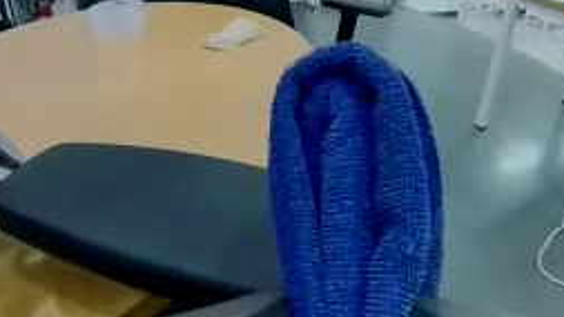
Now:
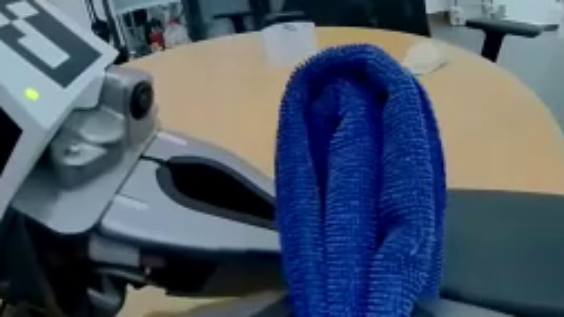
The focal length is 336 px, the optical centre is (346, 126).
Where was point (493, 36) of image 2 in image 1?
[348, 16]
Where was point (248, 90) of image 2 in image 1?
[64, 65]
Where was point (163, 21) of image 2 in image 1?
out of view
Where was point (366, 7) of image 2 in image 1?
out of view
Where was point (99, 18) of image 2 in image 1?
out of view
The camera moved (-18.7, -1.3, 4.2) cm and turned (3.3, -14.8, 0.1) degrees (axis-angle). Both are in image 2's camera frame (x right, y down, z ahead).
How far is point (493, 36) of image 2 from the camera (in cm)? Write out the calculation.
In image 1: (348, 16)
Lens distortion: too large to triangulate
Depth by eye: about 100.3 cm
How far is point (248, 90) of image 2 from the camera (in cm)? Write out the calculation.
In image 1: (64, 65)
Lens distortion: too large to triangulate
Depth by eye: about 55.6 cm
